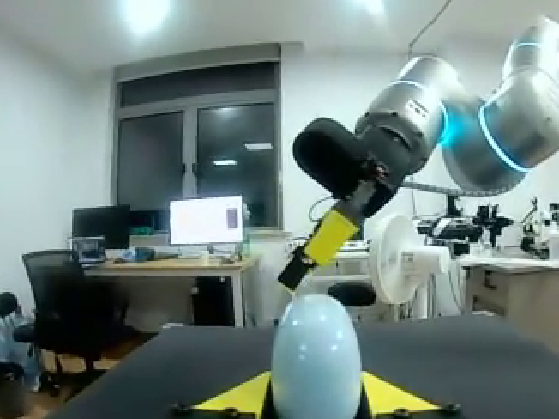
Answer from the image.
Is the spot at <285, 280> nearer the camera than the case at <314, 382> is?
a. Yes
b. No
b. No
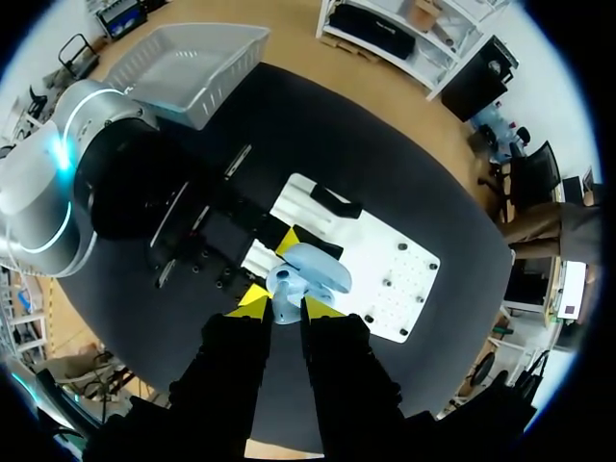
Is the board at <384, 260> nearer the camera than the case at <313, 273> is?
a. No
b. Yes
a. No
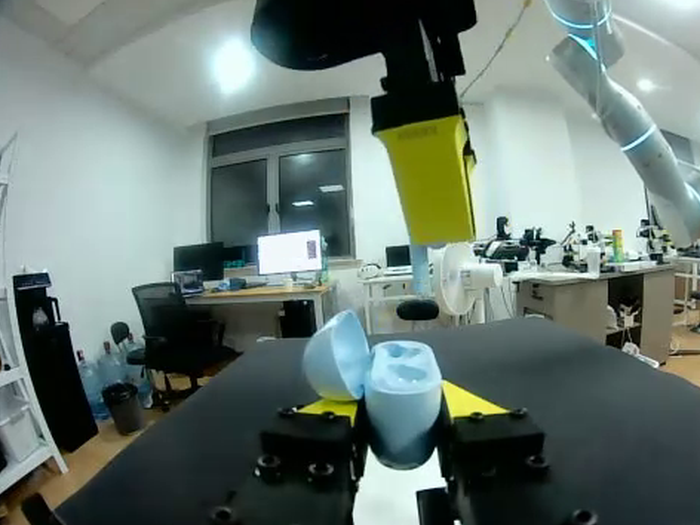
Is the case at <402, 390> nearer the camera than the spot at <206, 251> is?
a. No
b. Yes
b. Yes
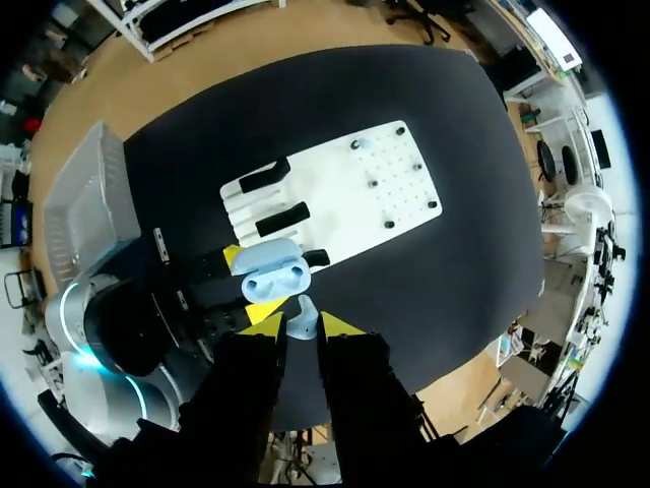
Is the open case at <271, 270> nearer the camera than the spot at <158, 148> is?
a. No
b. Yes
b. Yes
